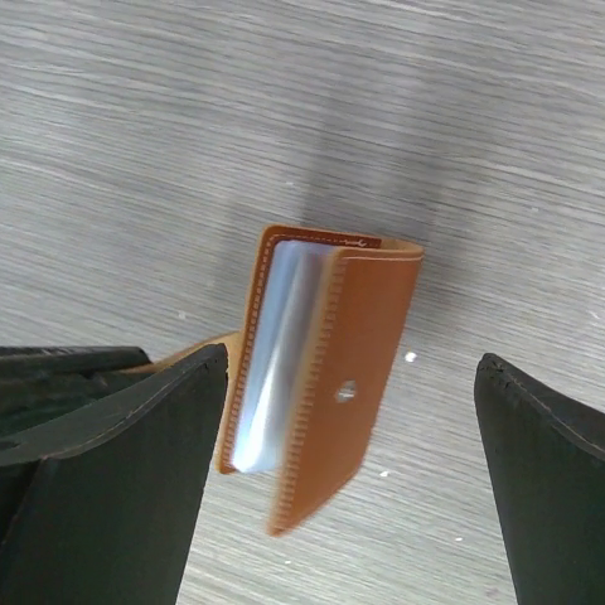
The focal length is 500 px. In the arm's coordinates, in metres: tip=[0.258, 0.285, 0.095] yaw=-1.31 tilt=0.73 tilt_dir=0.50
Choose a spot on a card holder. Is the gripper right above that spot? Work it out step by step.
Card holder: at (351, 308)
Where the gripper would land: (365, 339)
Gap right in the picture: about -0.003 m
Gap up in the picture: about 0.013 m
Picture right, in the arm's axes = (cos(yaw), sin(yaw)) = (cos(-1.31), sin(-1.31)) = (0.258, -0.966)
Picture up, in the arm's axes = (-sin(yaw), cos(yaw)) = (0.966, 0.258)
Move = gap right * picture right + gap up * picture up = -0.003 * (0.258, -0.966) + 0.013 * (0.966, 0.258) = (0.012, 0.006) m
New position = tip + move = (0.258, 0.285) + (0.012, 0.006) = (0.270, 0.291) m
Distance to move = sqrt(0.012^2 + 0.006^2) = 0.013 m
Lined up (within 0.02 m)? 0.013 < 0.02, so yes
